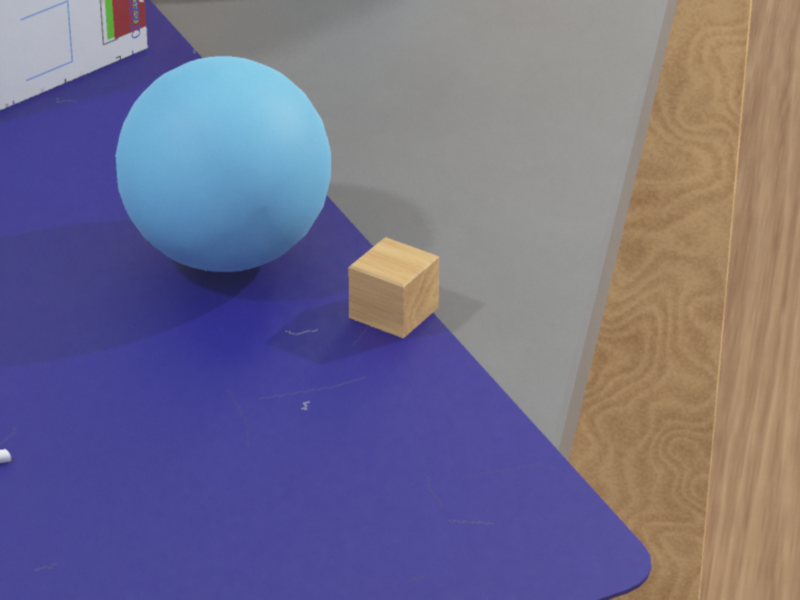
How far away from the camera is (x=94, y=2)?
3.016ft

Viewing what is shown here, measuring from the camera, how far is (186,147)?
2.578 feet

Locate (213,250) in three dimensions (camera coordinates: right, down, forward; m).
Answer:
(-0.057, -0.015, 0.798)

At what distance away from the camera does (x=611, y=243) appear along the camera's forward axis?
859 millimetres

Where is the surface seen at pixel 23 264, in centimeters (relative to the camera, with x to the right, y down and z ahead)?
(-11.9, -1.1, 83.2)

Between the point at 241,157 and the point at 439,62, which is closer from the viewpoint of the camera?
the point at 241,157

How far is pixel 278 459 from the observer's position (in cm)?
74.9

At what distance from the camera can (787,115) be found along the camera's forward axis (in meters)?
2.293

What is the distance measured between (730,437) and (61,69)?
1.068m

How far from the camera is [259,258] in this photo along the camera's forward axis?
0.807 metres

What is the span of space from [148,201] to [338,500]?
0.396 ft

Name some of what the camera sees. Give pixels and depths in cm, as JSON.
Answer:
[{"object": "ball", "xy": [223, 164], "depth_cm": 78.4}]

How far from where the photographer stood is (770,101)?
2.313 meters

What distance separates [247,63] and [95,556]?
6.83 inches

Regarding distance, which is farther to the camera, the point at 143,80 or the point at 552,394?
the point at 143,80

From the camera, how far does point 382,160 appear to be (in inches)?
34.92

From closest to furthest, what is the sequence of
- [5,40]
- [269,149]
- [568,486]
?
1. [568,486]
2. [269,149]
3. [5,40]
